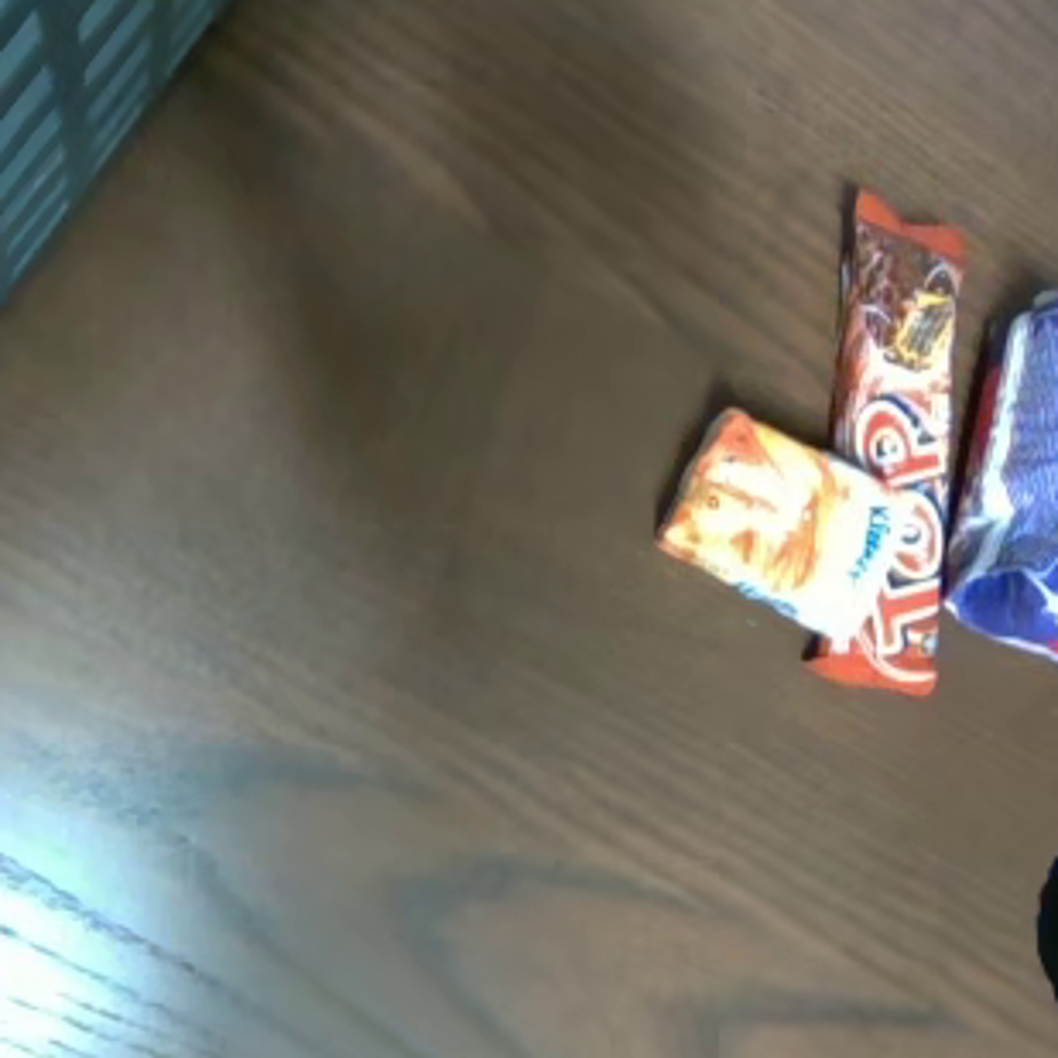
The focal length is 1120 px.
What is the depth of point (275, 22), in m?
0.376
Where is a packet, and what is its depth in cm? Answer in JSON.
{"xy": [898, 258], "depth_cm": 40.8}
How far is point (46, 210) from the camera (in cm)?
31.4
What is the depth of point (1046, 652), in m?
0.400
